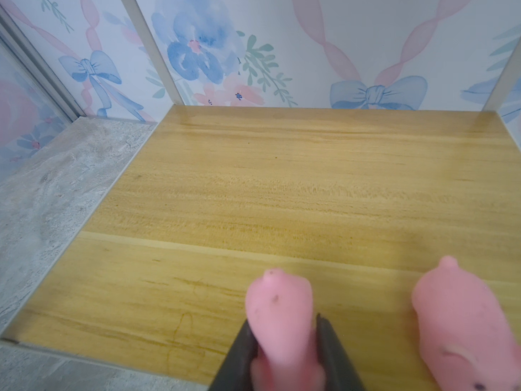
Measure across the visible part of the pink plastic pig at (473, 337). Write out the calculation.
Actual size ≈ 3.4 cm
Edge pixels: (433, 376), (501, 311)
Apparent size = √((501 - 433)² + (376 - 311)²) = 94 px
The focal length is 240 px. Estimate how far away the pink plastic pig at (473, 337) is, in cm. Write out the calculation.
Depth = focal length · actual size / apparent size = 240 · 3.4 / 94 = 8.7 cm
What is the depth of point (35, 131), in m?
0.540
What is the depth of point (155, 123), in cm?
52.9
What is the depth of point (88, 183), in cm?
42.7
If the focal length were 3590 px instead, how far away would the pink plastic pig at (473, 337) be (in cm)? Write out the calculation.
Depth = focal length · actual size / apparent size = 3590 · 3.4 / 94 = 129.9 cm
